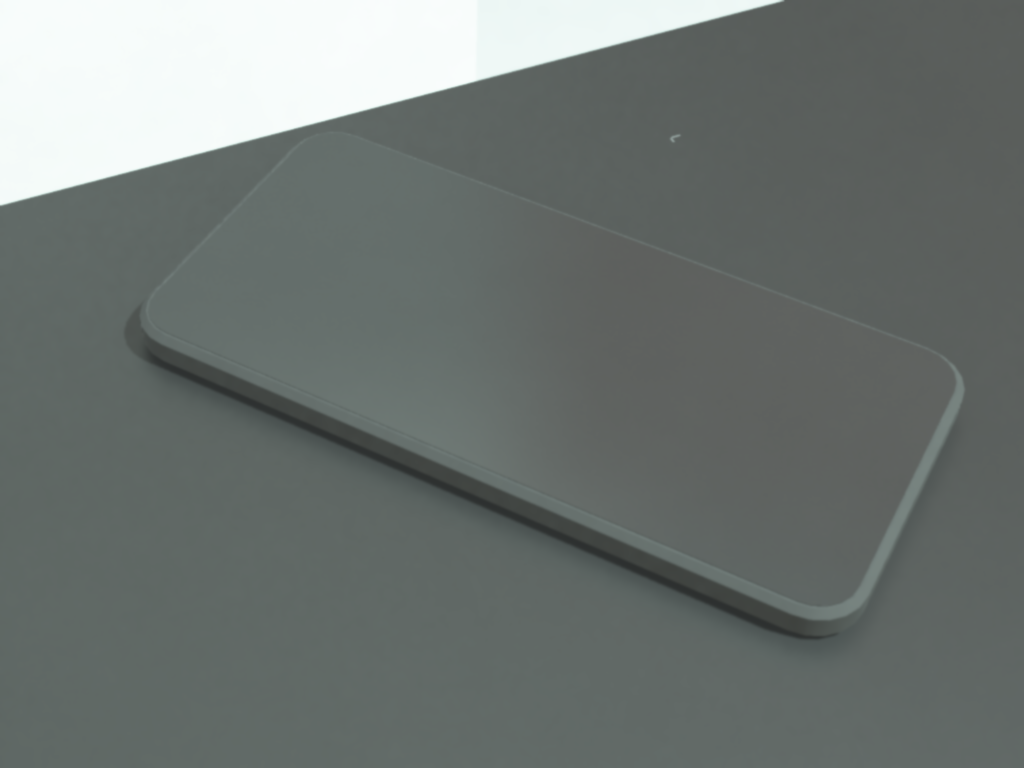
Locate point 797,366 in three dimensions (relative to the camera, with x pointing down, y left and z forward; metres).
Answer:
(-0.004, -0.059, 0.363)

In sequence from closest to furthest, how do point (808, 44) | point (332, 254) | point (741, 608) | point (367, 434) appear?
point (741, 608) < point (367, 434) < point (332, 254) < point (808, 44)

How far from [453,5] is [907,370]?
1.852ft

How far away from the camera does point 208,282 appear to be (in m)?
0.37

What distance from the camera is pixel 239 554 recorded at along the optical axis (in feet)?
1.10

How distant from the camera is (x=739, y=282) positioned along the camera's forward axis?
37.9 centimetres

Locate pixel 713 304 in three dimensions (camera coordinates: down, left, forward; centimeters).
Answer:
(-1.7, -4.3, 37.4)

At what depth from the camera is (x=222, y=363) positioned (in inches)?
14.13

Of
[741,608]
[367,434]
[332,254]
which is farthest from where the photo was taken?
[332,254]

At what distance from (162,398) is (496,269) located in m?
0.08

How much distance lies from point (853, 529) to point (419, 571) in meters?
0.08

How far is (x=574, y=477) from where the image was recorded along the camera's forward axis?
1.116 ft

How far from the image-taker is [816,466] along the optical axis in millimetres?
344

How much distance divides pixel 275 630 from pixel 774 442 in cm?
10.4

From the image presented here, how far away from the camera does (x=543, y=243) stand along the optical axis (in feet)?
1.26

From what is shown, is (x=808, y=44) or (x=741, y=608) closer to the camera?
(x=741, y=608)

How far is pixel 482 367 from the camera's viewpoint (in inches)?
14.15

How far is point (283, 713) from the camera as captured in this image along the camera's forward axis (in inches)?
12.26

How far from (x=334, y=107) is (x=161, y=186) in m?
0.50

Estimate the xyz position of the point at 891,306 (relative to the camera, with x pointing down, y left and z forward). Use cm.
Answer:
(-1.7, -8.4, 38.8)

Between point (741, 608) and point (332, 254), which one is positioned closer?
point (741, 608)

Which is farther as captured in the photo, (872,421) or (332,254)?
(332,254)

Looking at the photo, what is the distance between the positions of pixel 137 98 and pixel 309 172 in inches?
18.38
